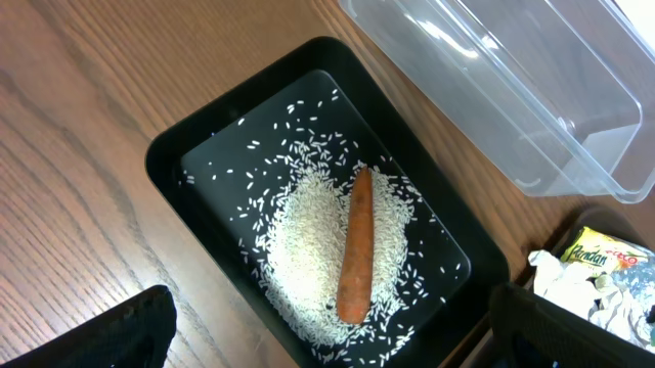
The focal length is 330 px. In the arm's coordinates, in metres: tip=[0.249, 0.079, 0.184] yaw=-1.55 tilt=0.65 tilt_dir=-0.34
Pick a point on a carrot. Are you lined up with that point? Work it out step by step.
Carrot: at (355, 280)
Spot straight below the gripper: (270, 256)
Error right in the image ≈ 0.065 m
Error up in the image ≈ -0.018 m
Image right, in the arm's axes = (cos(yaw), sin(yaw)) = (cos(-1.55), sin(-1.55)) = (0.021, -1.000)
Image up, in the arm's axes = (-sin(yaw), cos(yaw)) = (1.000, 0.021)
Move = error right × image right + error up × image up = 0.065 × (0.021, -1.000) + (-0.018) × (1.000, 0.021) = (-0.017, -0.065) m
Goal = tip + move = (0.249, 0.079) + (-0.017, -0.065) = (0.232, 0.014) m
Length of the move = √((-0.017)² + (-0.065)²) = 0.067 m
Lined up (within 0.02 m)? 0.067 ≥ 0.02, so no
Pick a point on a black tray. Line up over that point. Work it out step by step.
Black tray: at (321, 67)
Spot straight below the gripper: (270, 256)
Error right in the image ≈ 0.041 m
Error up in the image ≈ 0.169 m
Image right, in the arm's axes = (cos(yaw), sin(yaw)) = (cos(-1.55), sin(-1.55)) = (0.021, -1.000)
Image up, in the arm's axes = (-sin(yaw), cos(yaw)) = (1.000, 0.021)
Move = error right × image right + error up × image up = 0.041 × (0.021, -1.000) + 0.169 × (1.000, 0.021) = (0.170, -0.037) m
Goal = tip + move = (0.249, 0.079) + (0.170, -0.037) = (0.419, 0.042) m
Length of the move = √(0.170² + (-0.037)²) = 0.174 m
Lined up already (within 0.02 m)? 0.174 ≥ 0.02, so no
